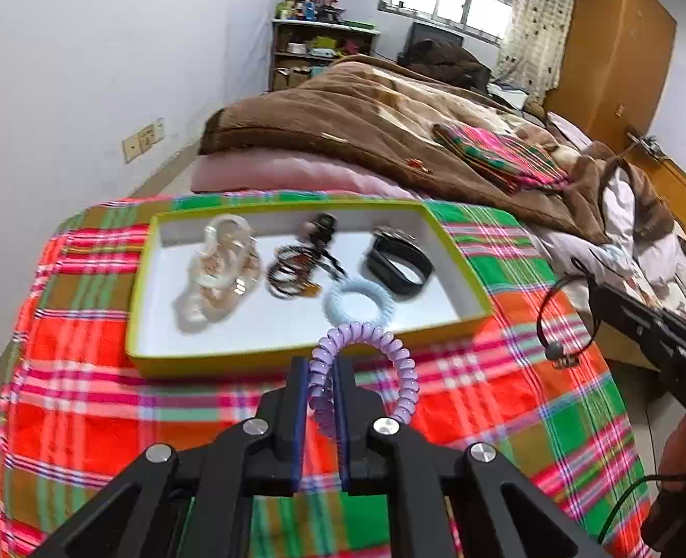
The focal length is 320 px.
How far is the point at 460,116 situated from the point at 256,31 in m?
1.419

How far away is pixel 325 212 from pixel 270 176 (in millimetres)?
190

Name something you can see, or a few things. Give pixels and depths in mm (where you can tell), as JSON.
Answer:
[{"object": "wide barred window", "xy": [447, 1]}, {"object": "wooden wardrobe", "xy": [622, 52]}, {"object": "patterned curtain", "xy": [537, 27]}, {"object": "bed", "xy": [375, 135], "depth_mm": 545}]

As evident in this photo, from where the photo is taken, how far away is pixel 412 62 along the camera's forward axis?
6.048ft

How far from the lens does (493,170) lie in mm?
621

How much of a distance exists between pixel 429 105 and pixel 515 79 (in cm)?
180.9

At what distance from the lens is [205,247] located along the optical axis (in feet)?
0.755

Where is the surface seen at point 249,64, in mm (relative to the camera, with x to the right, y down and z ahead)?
(-544, -1324, 1565)

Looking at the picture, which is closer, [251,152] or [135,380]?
[135,380]

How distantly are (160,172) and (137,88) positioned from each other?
39.2 centimetres

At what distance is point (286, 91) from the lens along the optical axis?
0.569 meters

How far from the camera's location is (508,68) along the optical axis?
1.848 m

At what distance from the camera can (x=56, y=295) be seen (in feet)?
0.655

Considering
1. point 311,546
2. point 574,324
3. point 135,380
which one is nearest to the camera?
point 311,546

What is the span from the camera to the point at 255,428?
0.076m

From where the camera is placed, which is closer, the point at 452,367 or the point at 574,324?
the point at 452,367

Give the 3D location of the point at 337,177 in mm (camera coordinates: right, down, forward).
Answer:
(-7, -152, 458)

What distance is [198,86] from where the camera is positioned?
45.74 inches
